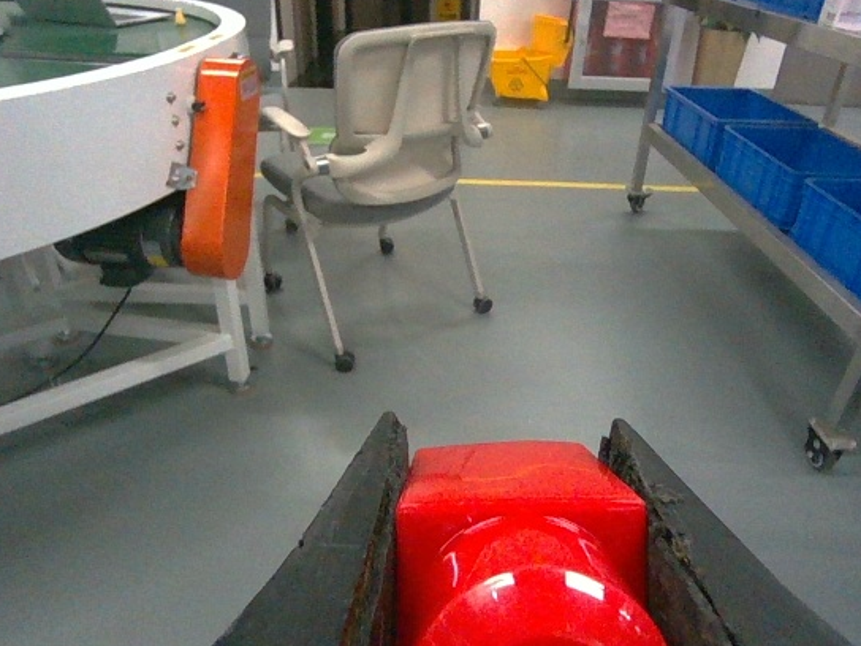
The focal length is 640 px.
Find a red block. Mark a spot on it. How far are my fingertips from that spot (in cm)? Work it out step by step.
Where the fingertips would meet: at (496, 440), depth ≈ 10.1 cm
Red block: at (516, 532), depth ≈ 7.5 cm
Ahead = object depth − fingertip depth = 7.5 − 10.1 = -2.6 cm
Right of the fingertips ≈ 0.0 cm
Down from the fingertips ≈ 0.5 cm
Distance = √(ahead² + right² + down²) = √((-2.6)² + 0.0² + 0.5²) = 2.6 cm
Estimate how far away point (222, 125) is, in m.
1.231
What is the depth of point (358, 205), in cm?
161.6
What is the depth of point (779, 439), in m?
1.560
